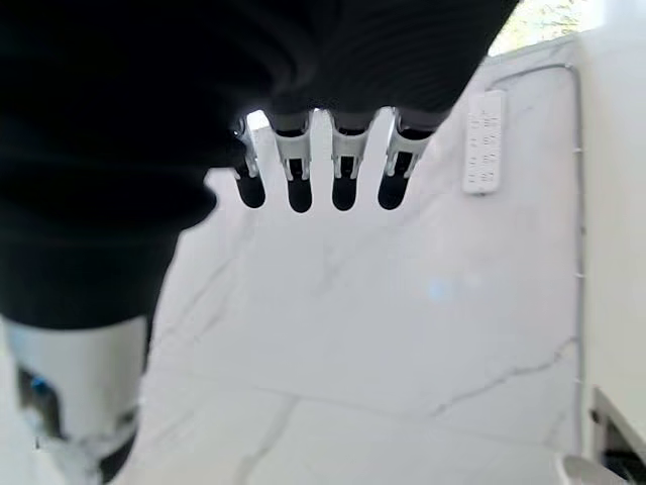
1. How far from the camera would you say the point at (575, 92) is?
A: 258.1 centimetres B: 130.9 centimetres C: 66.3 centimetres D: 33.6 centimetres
C
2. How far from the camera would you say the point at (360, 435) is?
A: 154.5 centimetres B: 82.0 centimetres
B
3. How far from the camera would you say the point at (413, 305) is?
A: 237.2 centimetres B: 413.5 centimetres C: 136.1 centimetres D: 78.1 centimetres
D
